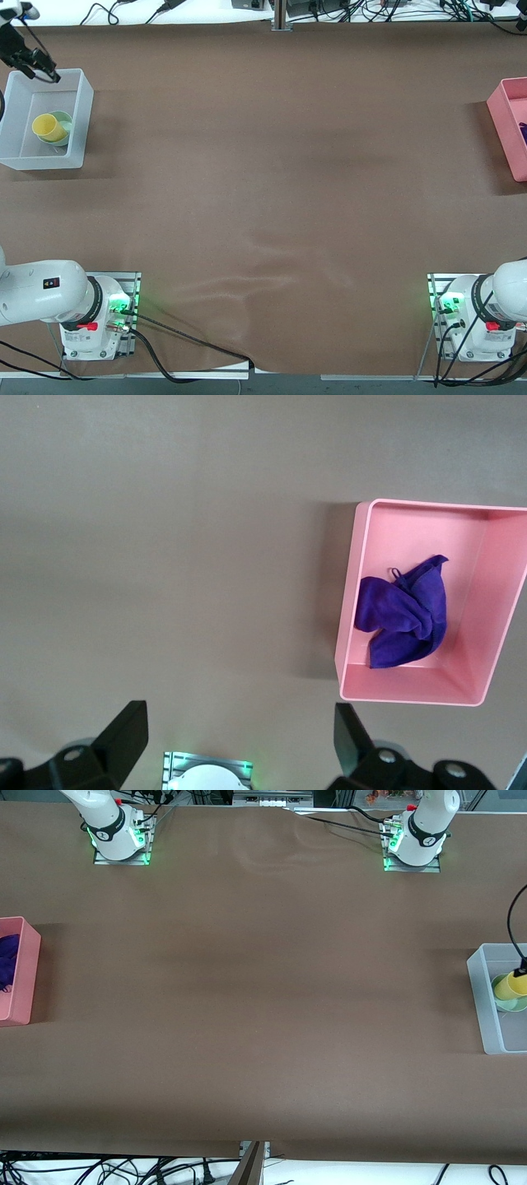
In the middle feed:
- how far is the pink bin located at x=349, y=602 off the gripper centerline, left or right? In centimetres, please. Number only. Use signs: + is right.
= 15.1
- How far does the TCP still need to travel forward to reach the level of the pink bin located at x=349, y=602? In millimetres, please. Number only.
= 356
